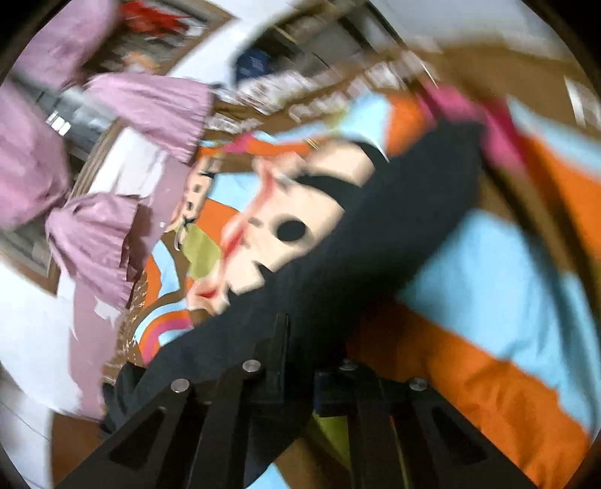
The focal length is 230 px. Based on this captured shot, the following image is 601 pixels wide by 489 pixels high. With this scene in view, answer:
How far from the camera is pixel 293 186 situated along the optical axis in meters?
0.28

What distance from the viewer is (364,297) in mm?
141

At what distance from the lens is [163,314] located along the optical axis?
370mm

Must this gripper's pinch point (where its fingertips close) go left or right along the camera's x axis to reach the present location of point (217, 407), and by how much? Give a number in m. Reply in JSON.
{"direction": "left", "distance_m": 0.025}

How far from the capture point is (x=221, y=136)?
2.180ft

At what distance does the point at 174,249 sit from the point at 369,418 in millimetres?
741

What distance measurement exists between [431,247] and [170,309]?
1.386 ft

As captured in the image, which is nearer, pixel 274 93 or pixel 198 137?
pixel 274 93

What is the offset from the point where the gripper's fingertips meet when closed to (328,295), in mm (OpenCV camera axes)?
(18, -16, 7)

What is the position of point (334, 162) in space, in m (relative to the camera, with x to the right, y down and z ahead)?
(0.045, -0.117, 0.254)

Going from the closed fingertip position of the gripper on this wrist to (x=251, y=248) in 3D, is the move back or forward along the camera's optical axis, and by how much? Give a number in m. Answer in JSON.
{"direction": "forward", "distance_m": 0.174}

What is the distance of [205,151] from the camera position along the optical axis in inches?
30.04

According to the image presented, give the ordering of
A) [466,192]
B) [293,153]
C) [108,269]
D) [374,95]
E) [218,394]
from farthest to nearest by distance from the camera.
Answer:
[108,269], [293,153], [374,95], [466,192], [218,394]

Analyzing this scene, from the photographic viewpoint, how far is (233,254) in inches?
13.39

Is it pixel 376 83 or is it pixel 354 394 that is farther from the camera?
pixel 376 83

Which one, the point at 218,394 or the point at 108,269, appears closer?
the point at 218,394

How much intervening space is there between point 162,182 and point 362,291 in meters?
1.06

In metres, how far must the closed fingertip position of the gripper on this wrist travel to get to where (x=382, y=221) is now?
0.08

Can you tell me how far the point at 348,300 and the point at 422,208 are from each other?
7.5cm

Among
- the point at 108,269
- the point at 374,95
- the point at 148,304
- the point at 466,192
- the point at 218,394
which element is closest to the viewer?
the point at 218,394

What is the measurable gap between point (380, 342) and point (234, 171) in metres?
0.48

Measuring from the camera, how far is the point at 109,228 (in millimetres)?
731

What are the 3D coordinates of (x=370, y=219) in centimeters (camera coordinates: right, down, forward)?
(4.8, -2.7, 14.3)

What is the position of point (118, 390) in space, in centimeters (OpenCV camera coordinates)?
(-26.6, 19.2, 22.6)

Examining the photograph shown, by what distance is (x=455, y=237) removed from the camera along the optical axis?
0.426ft

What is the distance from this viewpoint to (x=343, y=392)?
0.07m

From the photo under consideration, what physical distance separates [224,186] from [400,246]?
495 millimetres
